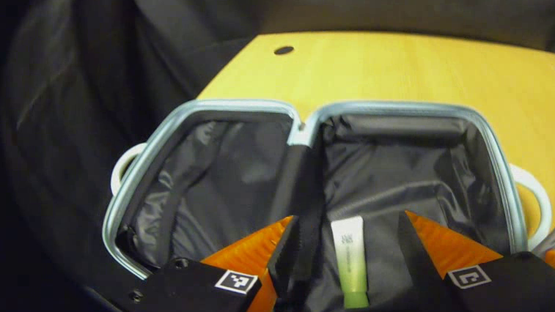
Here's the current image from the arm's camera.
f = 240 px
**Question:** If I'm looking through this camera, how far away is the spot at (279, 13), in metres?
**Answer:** about 0.551m

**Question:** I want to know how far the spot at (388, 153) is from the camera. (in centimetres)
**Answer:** about 27.5cm

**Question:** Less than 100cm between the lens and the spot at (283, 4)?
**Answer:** yes

